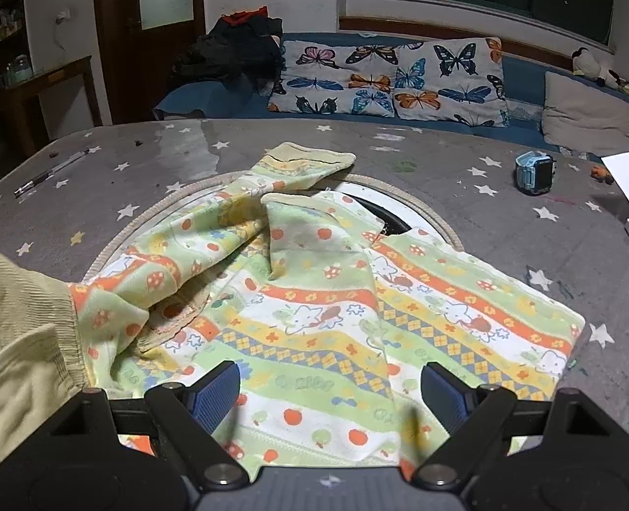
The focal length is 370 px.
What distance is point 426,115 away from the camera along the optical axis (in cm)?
158.5

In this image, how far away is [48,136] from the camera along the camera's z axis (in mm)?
2430

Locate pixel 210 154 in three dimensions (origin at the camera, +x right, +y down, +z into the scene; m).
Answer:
(-0.133, -0.130, 0.442)

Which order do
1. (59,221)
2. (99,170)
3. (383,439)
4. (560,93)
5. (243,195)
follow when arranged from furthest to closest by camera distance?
(560,93)
(99,170)
(59,221)
(243,195)
(383,439)

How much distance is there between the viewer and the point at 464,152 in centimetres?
44.8

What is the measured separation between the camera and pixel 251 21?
1585 mm

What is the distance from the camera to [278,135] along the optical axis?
0.483 meters

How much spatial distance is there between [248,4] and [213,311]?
2.110 metres

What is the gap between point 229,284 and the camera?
24.7 cm

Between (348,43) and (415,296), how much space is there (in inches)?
70.45

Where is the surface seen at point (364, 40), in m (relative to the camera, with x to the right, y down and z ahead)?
(0.241, -1.110, 1.629)

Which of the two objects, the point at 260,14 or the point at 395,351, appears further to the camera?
the point at 260,14

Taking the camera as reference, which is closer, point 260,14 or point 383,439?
point 383,439

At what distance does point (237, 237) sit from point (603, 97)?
2153mm

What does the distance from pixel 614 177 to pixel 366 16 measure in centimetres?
225.2

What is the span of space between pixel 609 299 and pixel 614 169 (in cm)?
20.9

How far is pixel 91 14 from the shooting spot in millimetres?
1779

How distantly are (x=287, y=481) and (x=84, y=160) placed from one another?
58.6 centimetres

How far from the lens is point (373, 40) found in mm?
1623

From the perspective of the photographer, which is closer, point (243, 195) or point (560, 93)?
point (243, 195)

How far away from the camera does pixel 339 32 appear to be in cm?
180.9

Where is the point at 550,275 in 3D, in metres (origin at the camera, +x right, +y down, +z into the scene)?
(0.191, 0.014, 0.252)

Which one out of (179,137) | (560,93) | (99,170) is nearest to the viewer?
(99,170)
